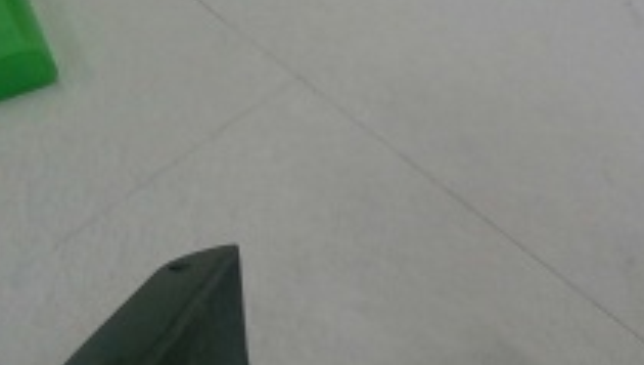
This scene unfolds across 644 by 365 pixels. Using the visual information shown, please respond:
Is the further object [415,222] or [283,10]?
[283,10]

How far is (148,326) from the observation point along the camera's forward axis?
2.93 inches

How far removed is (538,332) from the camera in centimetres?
13.1

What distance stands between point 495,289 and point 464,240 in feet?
0.04

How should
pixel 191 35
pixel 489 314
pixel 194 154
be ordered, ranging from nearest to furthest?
pixel 489 314 < pixel 194 154 < pixel 191 35

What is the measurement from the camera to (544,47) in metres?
0.18

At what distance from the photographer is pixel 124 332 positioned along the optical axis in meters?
0.07

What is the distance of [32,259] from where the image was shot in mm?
146

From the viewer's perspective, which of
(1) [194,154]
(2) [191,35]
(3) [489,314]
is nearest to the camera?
(3) [489,314]

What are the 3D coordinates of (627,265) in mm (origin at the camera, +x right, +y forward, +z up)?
(68, 140, -18)

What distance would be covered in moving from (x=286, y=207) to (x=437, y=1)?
7.9cm

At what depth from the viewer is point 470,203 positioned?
15.1cm

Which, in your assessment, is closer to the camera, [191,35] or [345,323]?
[345,323]

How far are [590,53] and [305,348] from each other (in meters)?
0.11

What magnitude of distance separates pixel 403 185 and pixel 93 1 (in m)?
0.10

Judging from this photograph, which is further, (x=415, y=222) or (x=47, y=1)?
(x=47, y=1)

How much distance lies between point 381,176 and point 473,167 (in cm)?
2.2

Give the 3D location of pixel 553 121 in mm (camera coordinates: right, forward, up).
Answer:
(58, 164, 16)

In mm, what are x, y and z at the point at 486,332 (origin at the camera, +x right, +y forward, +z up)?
(34, 132, -31)

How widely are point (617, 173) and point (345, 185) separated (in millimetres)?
66

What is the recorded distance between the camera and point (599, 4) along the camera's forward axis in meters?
0.19

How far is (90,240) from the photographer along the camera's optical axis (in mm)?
148

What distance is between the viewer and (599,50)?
0.585 ft
